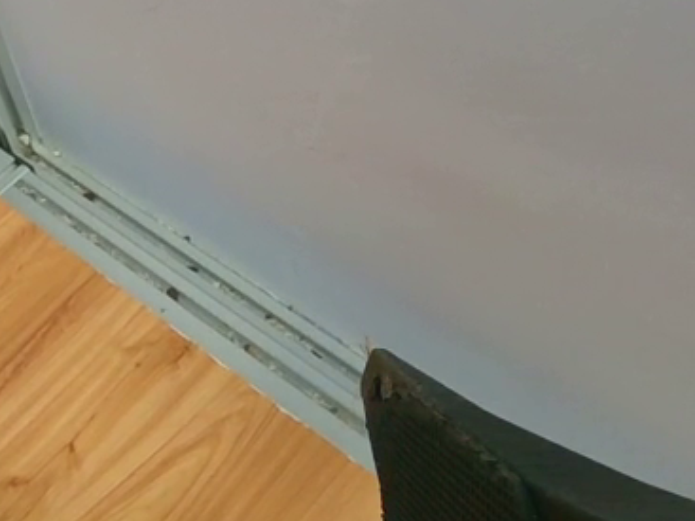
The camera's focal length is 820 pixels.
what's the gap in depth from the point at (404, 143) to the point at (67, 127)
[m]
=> 0.216
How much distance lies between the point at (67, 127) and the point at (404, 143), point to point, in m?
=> 0.328
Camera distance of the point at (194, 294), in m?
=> 0.556
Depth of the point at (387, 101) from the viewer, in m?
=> 0.381
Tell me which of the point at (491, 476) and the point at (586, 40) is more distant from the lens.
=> point at (586, 40)
